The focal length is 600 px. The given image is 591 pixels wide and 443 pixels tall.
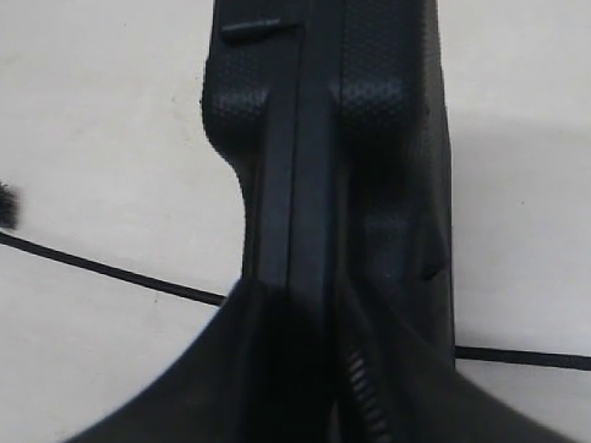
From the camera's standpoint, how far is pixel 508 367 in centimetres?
30.1

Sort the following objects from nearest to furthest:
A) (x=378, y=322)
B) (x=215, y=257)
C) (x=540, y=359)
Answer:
(x=378, y=322)
(x=540, y=359)
(x=215, y=257)

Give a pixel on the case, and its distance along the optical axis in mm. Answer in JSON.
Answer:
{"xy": [330, 97], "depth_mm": 111}

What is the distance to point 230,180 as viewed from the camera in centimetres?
36.9

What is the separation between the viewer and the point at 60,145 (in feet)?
1.361

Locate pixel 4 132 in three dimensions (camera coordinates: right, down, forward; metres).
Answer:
(-0.212, -0.065, 0.434)

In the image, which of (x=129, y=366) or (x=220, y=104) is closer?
(x=220, y=104)

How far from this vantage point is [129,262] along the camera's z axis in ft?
1.245

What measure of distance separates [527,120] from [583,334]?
110 mm

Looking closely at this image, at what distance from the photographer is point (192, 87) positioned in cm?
39.1

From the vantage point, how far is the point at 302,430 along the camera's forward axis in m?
0.100

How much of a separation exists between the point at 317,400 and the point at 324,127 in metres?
0.047

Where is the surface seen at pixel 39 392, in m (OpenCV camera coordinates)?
(-0.158, 0.105, 0.380)

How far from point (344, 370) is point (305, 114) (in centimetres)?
4.6

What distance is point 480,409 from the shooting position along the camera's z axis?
7.2 centimetres

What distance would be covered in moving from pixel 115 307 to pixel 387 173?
29.1cm

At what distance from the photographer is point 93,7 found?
0.432 metres
